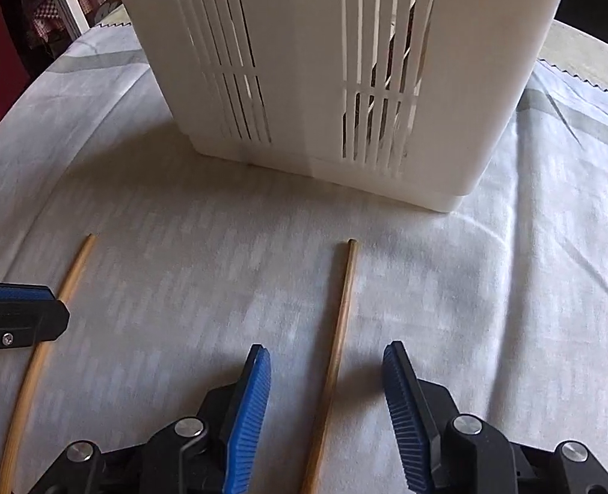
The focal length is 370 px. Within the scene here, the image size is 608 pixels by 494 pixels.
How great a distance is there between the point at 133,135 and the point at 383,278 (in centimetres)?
16.1

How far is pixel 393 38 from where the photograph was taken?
0.088m

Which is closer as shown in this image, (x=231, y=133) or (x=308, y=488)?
(x=308, y=488)

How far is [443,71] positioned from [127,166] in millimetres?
162

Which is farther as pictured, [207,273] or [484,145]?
[207,273]

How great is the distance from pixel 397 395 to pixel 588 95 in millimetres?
252

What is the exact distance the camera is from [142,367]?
0.131 m

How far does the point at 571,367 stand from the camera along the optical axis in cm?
11.4

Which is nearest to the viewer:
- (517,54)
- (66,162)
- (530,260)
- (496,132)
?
(517,54)

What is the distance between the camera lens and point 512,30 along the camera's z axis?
69 millimetres

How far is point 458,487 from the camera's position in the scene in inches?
2.28

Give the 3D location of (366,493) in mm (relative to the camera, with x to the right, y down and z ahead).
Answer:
(20, 82, 103)

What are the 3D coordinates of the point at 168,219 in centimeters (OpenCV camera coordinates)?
(-6.2, -1.3, 16.2)

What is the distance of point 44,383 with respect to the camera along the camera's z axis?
0.129 metres

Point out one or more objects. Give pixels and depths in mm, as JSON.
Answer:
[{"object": "white slotted utensil holder", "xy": [343, 23], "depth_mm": 88}, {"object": "pale patterned tablecloth", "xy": [595, 294], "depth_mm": 127}]

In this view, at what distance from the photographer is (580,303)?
0.126 m

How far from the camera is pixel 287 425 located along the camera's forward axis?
0.385 ft

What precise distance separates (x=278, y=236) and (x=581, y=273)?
0.137 m
